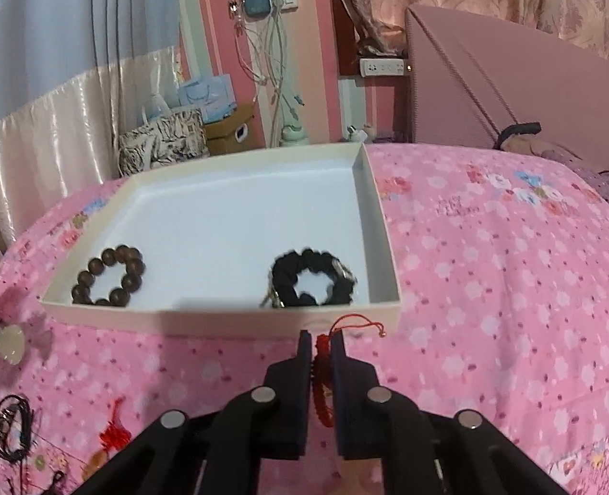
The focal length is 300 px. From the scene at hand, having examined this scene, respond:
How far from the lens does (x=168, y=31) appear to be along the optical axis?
0.768 metres

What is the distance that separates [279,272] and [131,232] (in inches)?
8.84

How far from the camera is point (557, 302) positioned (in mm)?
165

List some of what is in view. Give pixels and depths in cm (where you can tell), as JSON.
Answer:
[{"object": "red knot", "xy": [114, 435], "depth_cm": 13.9}, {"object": "metal ring", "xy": [11, 430]}, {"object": "red braided bracelet", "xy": [319, 392]}, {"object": "brown bead bracelet", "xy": [110, 277]}, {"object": "pink headboard", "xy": [534, 90], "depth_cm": 66.7}, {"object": "pale pendant", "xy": [9, 344]}]

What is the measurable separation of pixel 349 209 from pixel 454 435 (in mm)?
253

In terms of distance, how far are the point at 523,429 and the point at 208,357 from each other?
20.9 cm

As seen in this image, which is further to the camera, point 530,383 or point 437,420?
point 530,383

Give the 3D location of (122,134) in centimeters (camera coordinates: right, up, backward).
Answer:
(-49.4, 31.0, -64.8)

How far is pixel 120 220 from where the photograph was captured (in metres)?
0.345

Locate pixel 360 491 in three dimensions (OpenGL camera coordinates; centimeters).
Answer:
(2.7, -12.4, -11.1)

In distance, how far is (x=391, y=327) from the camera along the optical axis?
17.6cm

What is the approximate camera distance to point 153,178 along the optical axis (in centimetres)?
37.8

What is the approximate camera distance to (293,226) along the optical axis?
28.1cm

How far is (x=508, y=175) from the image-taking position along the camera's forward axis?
0.995 feet

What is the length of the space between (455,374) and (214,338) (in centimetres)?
16.4

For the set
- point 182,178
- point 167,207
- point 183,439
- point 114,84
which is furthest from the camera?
point 114,84

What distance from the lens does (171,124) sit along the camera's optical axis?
2.114ft

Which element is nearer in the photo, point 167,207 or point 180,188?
point 167,207
